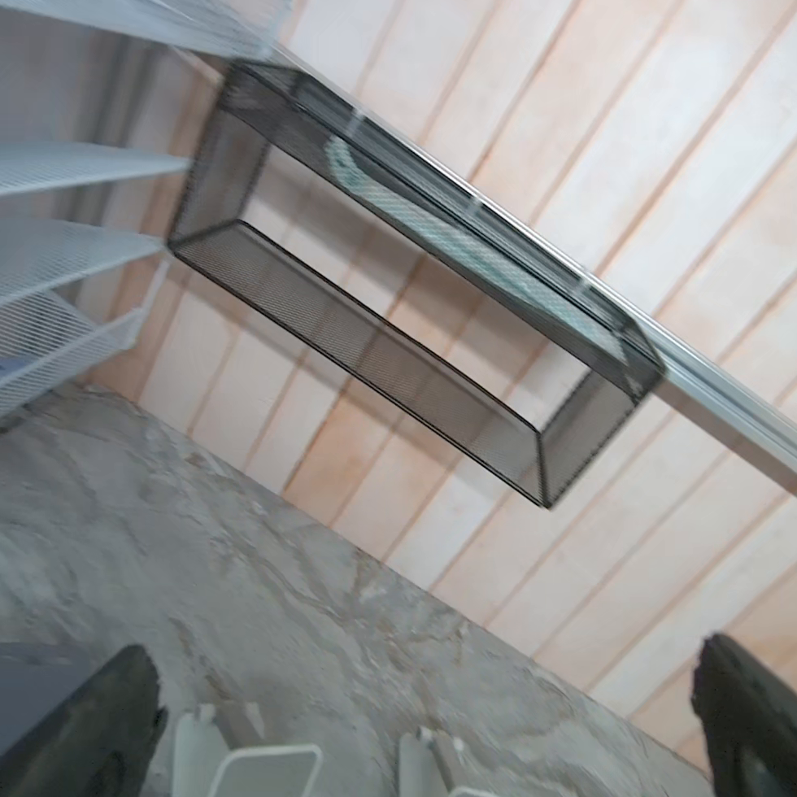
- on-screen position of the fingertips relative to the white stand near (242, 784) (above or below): above
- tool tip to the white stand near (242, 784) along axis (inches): 4.9
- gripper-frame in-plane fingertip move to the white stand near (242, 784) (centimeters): 10.5 to the left, then 26.8 down
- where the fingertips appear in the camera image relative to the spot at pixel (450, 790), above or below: above
